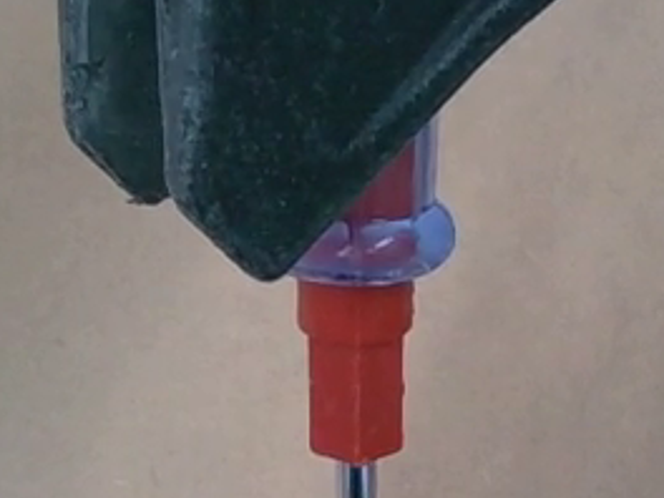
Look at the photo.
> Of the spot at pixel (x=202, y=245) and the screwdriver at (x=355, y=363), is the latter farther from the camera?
No.
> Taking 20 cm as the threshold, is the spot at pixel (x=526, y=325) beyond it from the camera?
Yes.
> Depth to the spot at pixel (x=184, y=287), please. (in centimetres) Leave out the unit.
29.2
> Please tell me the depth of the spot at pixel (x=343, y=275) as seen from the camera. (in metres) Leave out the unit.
0.104
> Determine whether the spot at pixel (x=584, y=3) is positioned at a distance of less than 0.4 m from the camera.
Yes.
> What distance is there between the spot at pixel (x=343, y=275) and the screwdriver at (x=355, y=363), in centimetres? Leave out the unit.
1.0
